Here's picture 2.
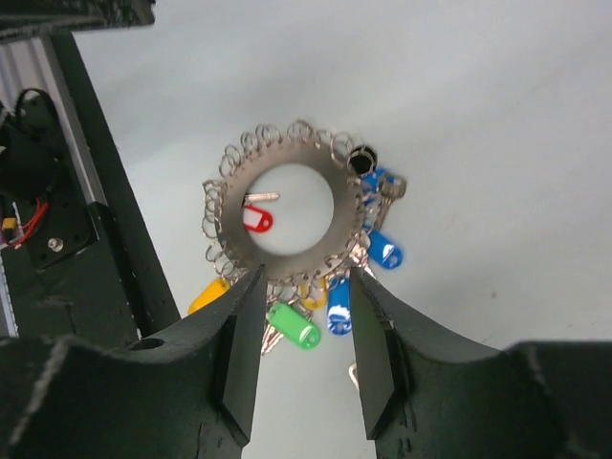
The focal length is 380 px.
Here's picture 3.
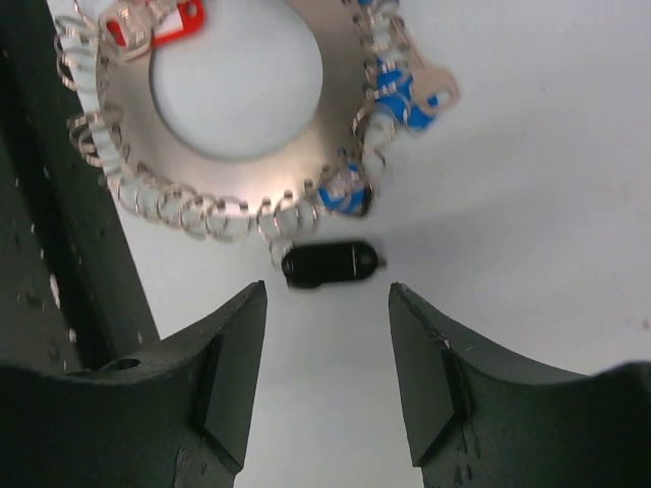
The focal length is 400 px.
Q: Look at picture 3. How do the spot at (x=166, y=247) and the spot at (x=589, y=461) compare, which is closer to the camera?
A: the spot at (x=589, y=461)
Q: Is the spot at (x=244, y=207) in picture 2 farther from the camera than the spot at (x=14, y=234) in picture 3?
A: yes
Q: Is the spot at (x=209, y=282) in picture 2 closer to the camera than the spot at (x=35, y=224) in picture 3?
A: no
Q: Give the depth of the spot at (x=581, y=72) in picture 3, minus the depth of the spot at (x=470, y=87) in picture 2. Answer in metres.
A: -0.138 m
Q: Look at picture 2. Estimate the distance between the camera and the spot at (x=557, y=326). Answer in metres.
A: approximately 0.288 m
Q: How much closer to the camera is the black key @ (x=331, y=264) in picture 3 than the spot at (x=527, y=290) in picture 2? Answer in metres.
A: 0.095 m
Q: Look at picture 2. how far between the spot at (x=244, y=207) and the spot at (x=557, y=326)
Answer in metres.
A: approximately 0.279 m
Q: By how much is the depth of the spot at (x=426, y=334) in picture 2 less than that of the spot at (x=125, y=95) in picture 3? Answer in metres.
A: 0.121 m
